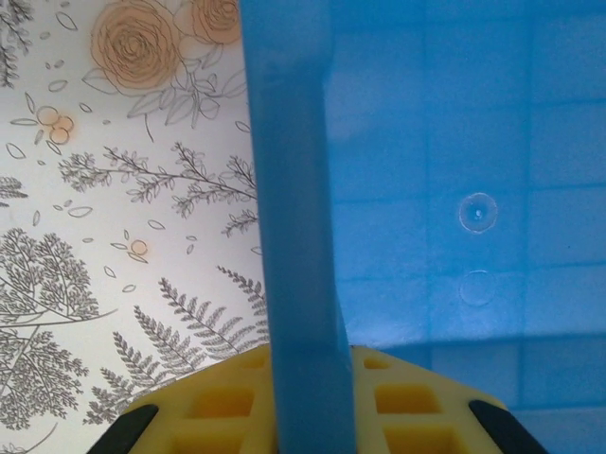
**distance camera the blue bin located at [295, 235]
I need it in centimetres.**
5.4

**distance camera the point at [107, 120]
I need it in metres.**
0.169

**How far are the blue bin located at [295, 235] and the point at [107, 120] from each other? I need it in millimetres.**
155

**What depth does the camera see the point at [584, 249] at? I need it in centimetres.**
15.9

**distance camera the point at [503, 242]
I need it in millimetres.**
157

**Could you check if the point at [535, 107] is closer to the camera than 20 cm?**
Yes.

